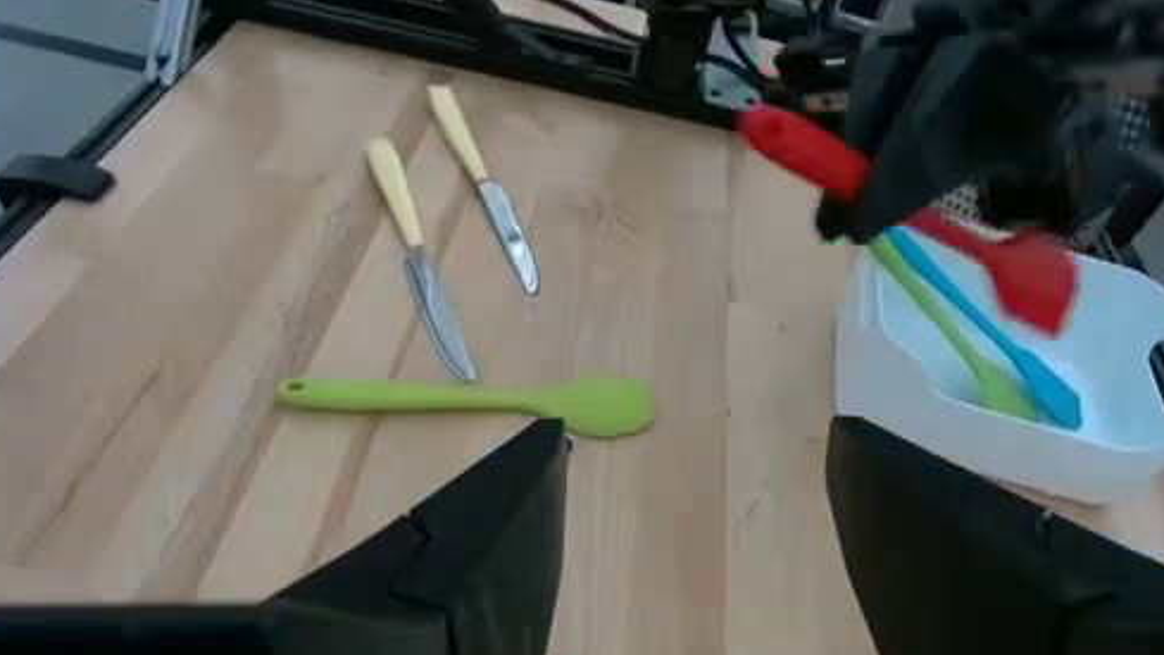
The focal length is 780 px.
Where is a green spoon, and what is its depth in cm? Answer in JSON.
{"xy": [603, 406], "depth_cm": 43.4}
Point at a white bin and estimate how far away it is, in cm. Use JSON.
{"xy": [905, 384], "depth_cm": 41.3}
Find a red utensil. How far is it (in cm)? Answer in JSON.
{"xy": [1031, 267], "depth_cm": 32.0}
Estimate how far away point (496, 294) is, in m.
0.48
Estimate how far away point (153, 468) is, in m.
0.36
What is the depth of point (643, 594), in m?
0.37
